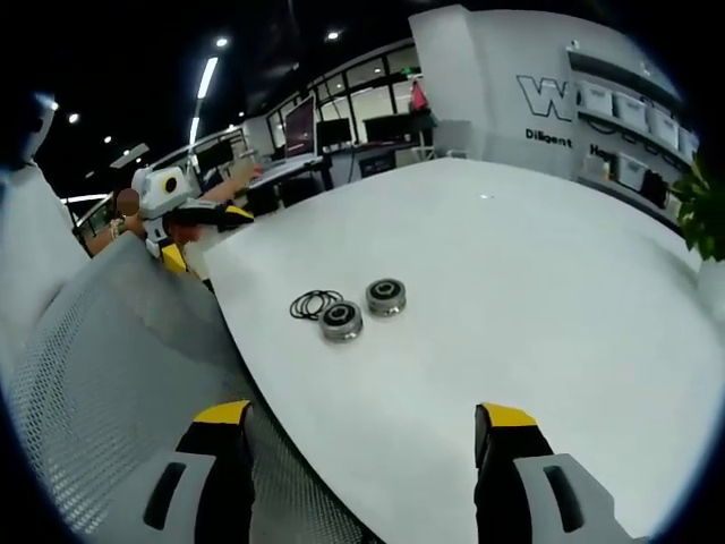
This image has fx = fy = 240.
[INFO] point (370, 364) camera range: 201 millimetres
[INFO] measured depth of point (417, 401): 165 millimetres
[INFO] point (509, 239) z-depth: 324 millimetres
